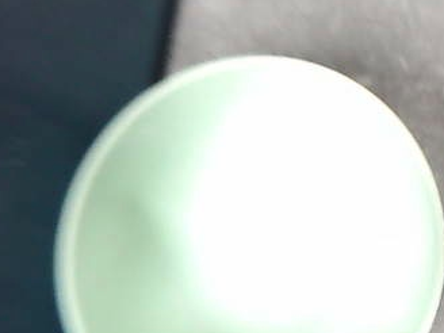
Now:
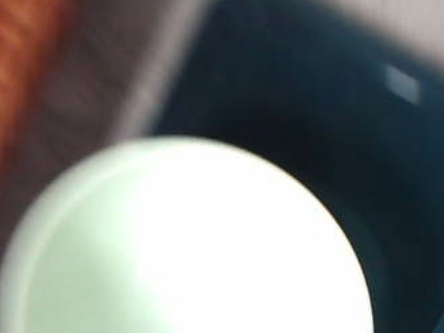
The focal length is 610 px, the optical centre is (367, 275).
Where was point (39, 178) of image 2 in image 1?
out of view
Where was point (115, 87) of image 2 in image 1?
out of view
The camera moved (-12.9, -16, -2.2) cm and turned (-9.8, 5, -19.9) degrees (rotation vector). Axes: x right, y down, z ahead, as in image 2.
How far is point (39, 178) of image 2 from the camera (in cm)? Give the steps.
Match in image 1: out of view, so can't triangulate
Depth: about 28.0 cm
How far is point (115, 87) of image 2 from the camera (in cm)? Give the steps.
Match in image 1: out of view, so can't triangulate
Depth: about 27.5 cm
